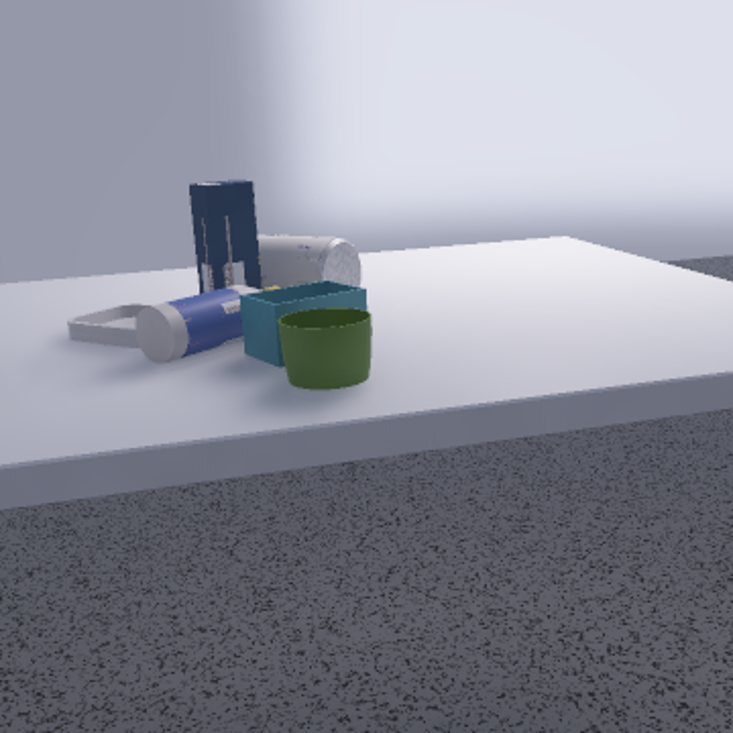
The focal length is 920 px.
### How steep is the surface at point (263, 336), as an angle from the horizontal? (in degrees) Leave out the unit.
90

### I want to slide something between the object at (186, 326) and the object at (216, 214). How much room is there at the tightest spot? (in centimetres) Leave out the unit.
2.0

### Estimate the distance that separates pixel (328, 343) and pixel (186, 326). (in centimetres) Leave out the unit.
15.8

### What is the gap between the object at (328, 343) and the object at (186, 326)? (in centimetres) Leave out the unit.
9.9

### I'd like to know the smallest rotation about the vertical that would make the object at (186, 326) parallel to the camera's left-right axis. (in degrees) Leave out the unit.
52

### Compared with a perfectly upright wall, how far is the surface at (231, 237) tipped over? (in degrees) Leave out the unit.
0

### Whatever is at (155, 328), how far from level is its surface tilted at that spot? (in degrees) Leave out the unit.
90

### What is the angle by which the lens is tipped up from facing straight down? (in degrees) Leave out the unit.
74

